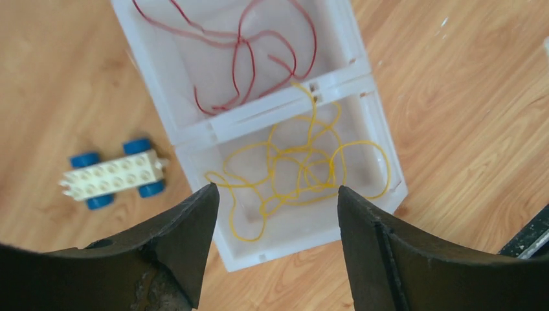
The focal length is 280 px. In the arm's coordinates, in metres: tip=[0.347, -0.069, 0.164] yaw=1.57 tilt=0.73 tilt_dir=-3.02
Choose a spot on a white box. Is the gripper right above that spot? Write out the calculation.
White box: at (176, 61)
Going straight down, the gripper lands at: (292, 150)
Gap right in the picture ~ -0.113 m
Gap up in the picture ~ 0.087 m
Picture right, in the arm's axes = (cos(yaw), sin(yaw)) = (cos(1.57), sin(1.57)) = (0.001, 1.000)
Picture up, in the arm's axes = (-sin(yaw), cos(yaw)) = (-1.000, 0.001)
Move = gap right * picture right + gap up * picture up = -0.113 * (0.001, 1.000) + 0.087 * (-1.000, 0.001) = (-0.087, -0.113) m
Goal = tip + move = (0.347, -0.069) + (-0.087, -0.113) = (0.260, -0.182) m
Distance to move = sqrt((-0.087)**2 + (-0.113)**2) = 0.143 m
Lined up (within 0.02 m)? 0.143 >= 0.02, so no
